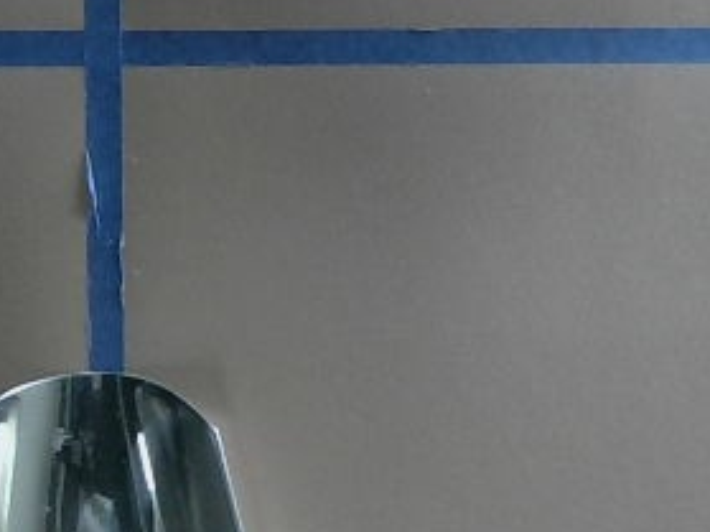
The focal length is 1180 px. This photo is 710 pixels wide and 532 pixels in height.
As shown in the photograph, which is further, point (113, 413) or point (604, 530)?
point (604, 530)

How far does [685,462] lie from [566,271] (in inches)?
2.54

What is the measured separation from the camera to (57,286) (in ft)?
1.057

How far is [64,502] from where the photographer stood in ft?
1.008

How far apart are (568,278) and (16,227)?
15.5 centimetres

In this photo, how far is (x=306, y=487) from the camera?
0.329m

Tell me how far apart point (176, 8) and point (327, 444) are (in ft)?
0.420

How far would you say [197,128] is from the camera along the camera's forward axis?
32.5 cm

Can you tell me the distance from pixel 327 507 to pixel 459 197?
0.311 feet

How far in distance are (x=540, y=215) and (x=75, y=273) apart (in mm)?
131

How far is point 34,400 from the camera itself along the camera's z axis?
1.030 ft

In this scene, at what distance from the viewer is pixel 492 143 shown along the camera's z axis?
1.089 feet

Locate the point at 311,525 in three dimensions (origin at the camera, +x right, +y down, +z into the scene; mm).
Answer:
(-12, 73, 330)

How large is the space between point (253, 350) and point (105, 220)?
0.054 meters

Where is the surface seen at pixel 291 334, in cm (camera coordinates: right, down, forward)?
(-1.8, 1.9, 32.8)

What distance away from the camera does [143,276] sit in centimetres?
32.4

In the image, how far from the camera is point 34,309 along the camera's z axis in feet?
1.055

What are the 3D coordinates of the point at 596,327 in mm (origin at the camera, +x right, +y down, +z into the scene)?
(68, 17, 336)

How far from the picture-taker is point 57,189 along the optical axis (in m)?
0.322
